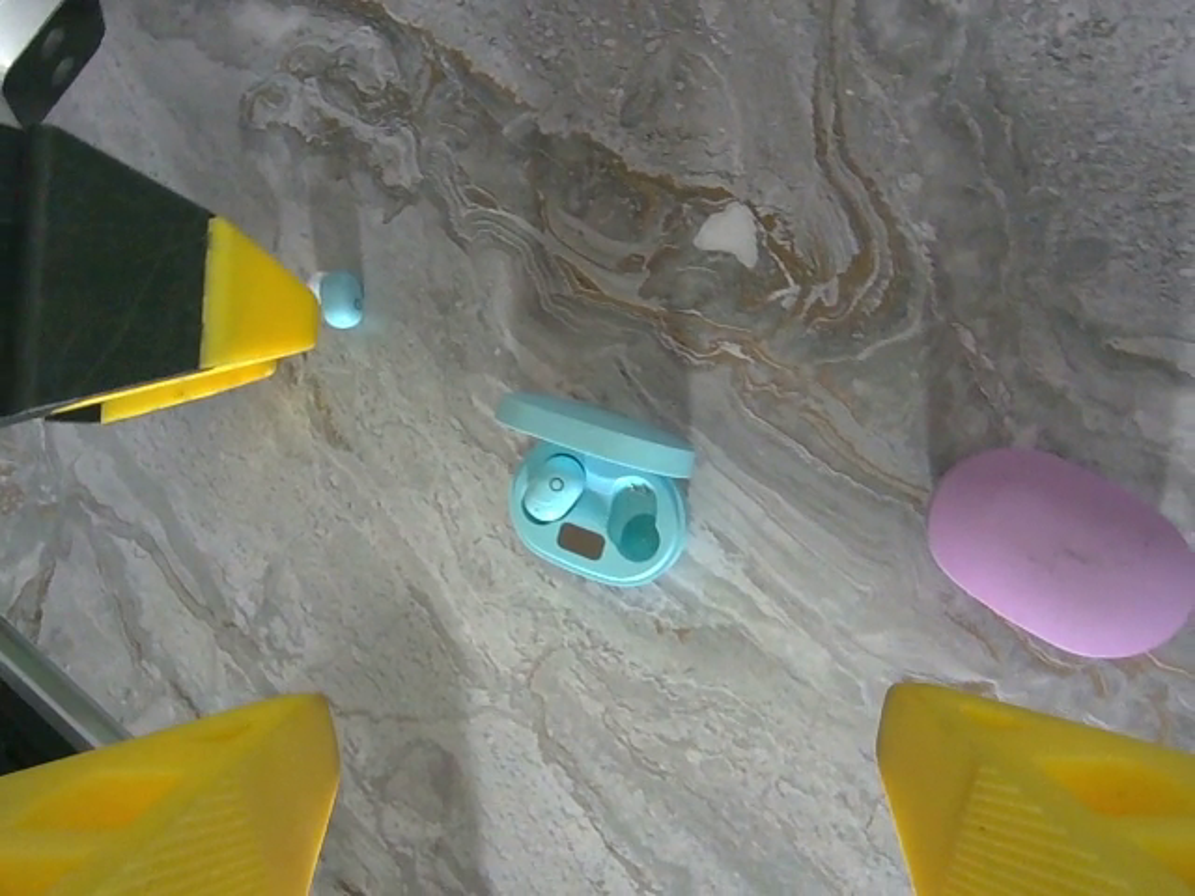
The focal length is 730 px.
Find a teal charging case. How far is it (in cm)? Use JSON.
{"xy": [598, 495], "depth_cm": 22.6}
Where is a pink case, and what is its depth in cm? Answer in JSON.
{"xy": [1061, 551], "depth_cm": 17.1}
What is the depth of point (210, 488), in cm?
31.0
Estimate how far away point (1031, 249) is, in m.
0.199
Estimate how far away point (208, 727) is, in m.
0.081
